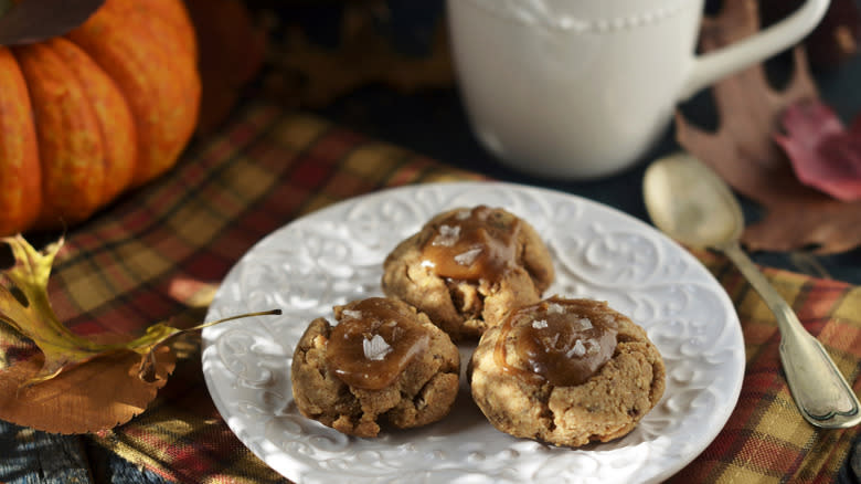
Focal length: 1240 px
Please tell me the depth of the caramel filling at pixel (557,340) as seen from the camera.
I'd estimate 32.6 centimetres.

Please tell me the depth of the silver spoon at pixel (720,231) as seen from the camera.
I'd estimate 42.1 centimetres.

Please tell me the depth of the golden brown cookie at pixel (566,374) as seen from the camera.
I'd estimate 32.1 centimetres.

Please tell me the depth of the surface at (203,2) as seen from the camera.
I'd estimate 49.1 centimetres.

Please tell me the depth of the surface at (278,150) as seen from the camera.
I'd estimate 47.6 centimetres.

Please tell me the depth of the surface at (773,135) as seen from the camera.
I'd estimate 47.8 centimetres.

